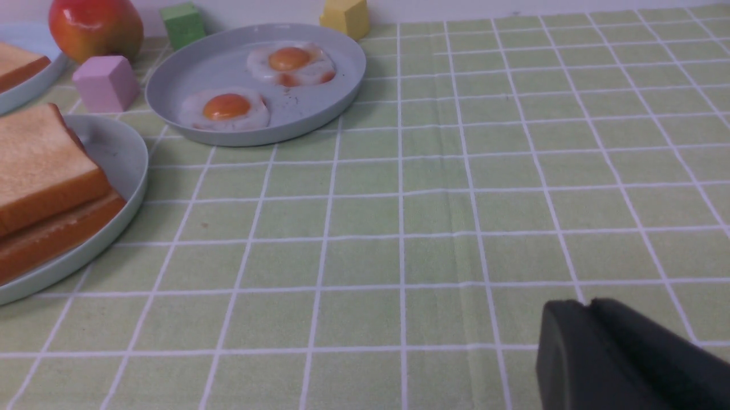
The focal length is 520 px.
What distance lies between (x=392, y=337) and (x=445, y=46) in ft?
1.071

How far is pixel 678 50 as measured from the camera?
46.0 centimetres

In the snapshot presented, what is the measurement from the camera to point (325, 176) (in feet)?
1.205

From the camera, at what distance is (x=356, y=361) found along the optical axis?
26.0cm

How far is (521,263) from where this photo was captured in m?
0.298

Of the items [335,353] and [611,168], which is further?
[611,168]

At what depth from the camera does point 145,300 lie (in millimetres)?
297

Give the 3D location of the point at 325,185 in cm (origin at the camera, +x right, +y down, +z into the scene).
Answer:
(-3.5, -2.0, 36.0)

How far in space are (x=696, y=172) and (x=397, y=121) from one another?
0.211 metres

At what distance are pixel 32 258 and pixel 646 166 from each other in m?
0.395

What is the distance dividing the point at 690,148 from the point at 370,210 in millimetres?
228

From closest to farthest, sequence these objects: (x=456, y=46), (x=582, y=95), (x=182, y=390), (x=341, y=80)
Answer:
(x=182, y=390) → (x=582, y=95) → (x=341, y=80) → (x=456, y=46)

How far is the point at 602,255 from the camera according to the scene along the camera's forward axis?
0.297 meters

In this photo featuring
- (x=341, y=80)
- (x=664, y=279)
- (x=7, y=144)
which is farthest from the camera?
(x=341, y=80)

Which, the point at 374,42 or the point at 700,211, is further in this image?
the point at 374,42

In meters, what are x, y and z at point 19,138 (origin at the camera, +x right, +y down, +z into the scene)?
(-0.240, -0.051, 0.350)

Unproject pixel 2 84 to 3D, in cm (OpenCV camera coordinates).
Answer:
(-34.3, -12.0, 47.5)

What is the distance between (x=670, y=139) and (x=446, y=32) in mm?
241

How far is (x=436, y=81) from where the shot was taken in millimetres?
451

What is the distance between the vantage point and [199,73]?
18.92 inches

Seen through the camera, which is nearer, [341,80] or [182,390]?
[182,390]

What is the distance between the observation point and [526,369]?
251 mm

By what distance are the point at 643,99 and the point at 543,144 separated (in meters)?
0.102
